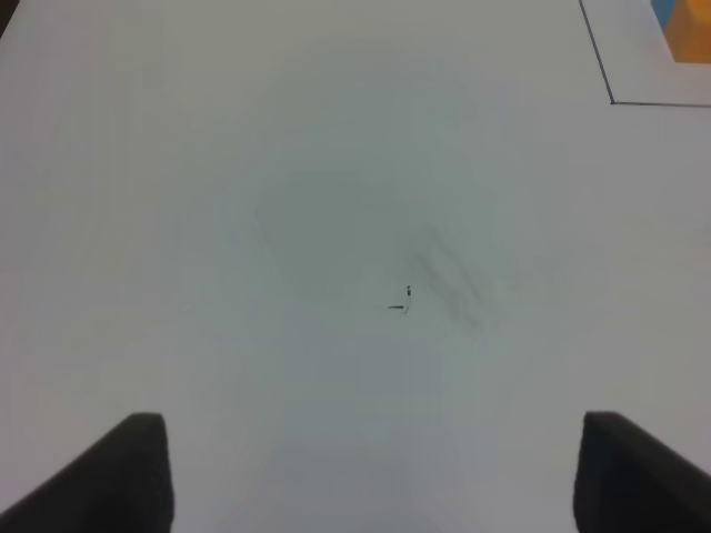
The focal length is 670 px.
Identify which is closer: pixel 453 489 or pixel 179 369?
pixel 453 489

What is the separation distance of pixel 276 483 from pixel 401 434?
0.229 feet

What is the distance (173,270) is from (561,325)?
23.4 cm

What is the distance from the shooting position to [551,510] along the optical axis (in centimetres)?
34.0

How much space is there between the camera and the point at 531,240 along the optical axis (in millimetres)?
432

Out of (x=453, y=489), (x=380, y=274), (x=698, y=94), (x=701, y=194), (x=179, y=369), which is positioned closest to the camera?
(x=453, y=489)

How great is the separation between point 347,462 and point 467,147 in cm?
23.8

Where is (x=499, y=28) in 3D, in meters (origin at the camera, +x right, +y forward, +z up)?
(0.117, 0.548, 0.189)

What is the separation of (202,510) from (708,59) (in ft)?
1.615

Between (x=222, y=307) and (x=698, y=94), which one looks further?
(x=698, y=94)

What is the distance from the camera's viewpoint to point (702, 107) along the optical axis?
1.655ft

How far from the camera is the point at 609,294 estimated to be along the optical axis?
0.411m

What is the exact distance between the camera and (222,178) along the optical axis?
456mm

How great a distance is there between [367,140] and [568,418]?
0.229 meters

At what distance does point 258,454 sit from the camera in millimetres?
352

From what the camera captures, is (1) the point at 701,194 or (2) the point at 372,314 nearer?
(2) the point at 372,314

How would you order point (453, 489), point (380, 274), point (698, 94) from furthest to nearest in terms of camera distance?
1. point (698, 94)
2. point (380, 274)
3. point (453, 489)

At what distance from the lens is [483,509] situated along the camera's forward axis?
0.339 metres

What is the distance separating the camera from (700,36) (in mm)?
524

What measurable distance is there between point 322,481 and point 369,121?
258 millimetres

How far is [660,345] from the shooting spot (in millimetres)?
392

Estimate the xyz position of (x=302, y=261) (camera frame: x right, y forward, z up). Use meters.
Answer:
(-0.032, 0.419, 0.001)

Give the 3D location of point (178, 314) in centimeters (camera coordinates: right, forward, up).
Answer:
(-10.3, 39.7, -3.1)
